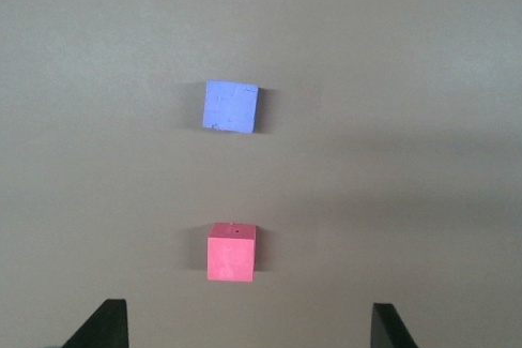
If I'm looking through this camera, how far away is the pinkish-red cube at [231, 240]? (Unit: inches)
About 21 in from the camera.
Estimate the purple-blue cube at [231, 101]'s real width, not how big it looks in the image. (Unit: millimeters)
I'd put it at 60 mm.
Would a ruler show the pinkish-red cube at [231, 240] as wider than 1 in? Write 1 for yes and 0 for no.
1
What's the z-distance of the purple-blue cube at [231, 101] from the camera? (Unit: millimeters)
Roughly 503 mm.
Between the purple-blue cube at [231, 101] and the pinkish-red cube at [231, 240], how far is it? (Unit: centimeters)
That's roughly 18 cm.
